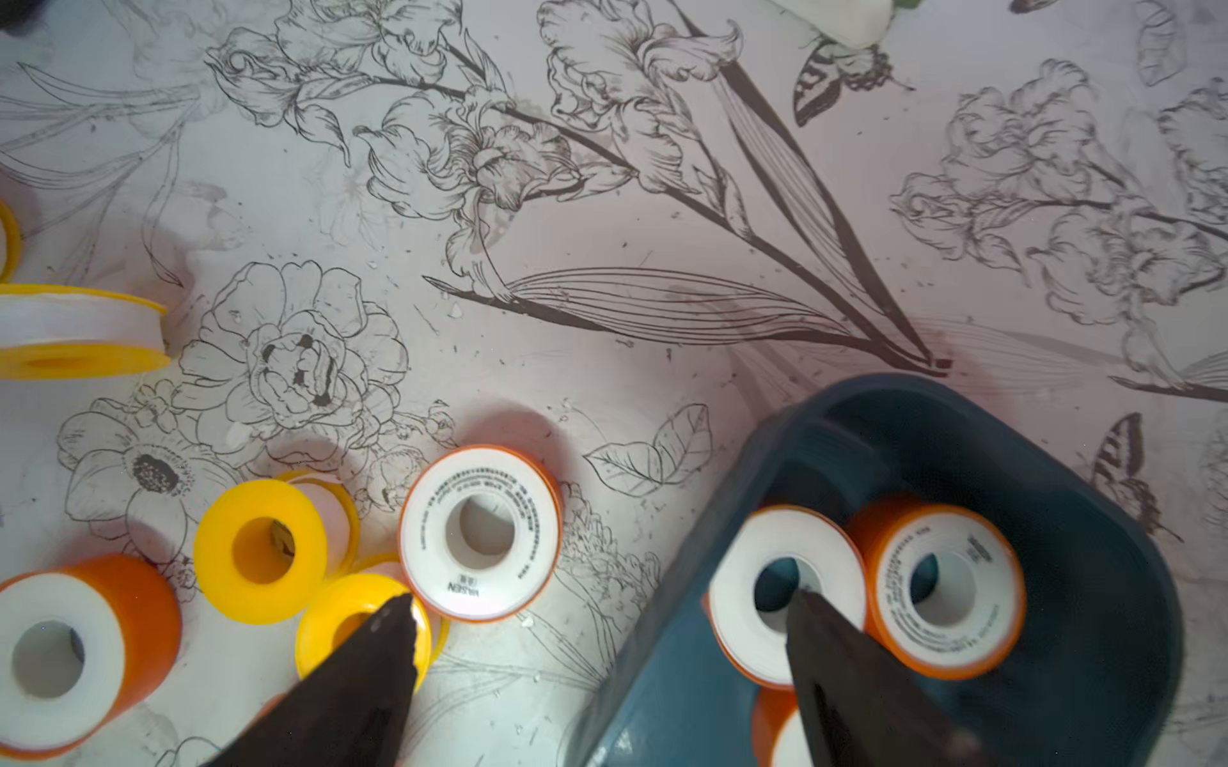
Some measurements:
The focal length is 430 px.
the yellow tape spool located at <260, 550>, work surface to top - 2.4 centimeters
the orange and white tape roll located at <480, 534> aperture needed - 6.9 centimeters
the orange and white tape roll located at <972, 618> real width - 6.9 centimeters
